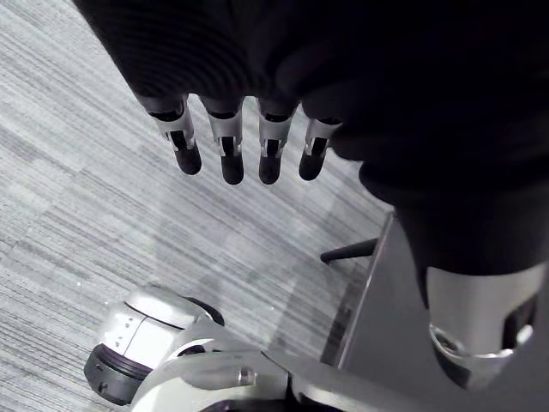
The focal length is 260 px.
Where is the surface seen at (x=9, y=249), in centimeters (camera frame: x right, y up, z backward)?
(-49.2, -6.0, -46.4)

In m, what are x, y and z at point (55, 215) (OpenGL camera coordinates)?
(-0.439, 0.002, -0.503)

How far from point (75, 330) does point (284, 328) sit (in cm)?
43.2

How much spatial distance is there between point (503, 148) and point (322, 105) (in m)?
0.03

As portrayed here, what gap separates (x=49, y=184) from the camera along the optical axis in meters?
0.51

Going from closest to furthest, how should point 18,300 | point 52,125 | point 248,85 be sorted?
point 248,85
point 18,300
point 52,125

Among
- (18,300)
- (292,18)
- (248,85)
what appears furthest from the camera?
(18,300)

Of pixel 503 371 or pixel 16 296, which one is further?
pixel 16 296

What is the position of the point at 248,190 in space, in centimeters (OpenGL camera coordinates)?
(-8.4, 6.8, -67.8)

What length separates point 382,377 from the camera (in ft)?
1.06

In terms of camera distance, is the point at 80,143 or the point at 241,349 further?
the point at 80,143

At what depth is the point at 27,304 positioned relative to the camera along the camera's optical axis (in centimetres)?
46.0

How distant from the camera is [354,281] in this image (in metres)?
0.76

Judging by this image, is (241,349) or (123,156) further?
(123,156)

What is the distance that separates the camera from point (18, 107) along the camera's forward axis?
0.51 meters

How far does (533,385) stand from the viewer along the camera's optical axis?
19.8 centimetres

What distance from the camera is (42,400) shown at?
1.448 ft

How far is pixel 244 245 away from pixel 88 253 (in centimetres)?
32.0

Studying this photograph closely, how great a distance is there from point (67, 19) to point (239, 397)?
85.1 centimetres

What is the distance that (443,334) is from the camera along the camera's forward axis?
0.07 m

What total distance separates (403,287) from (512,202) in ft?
1.23

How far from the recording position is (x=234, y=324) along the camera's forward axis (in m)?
0.60

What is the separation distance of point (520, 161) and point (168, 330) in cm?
31.3
